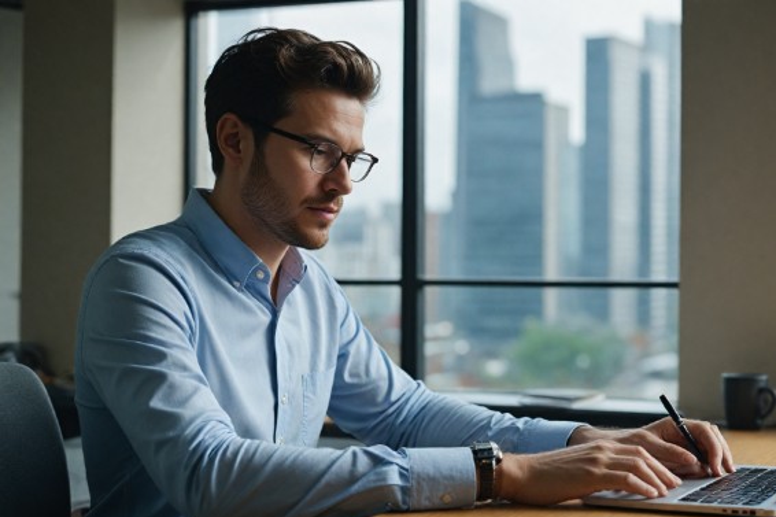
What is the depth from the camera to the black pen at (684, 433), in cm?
179.0
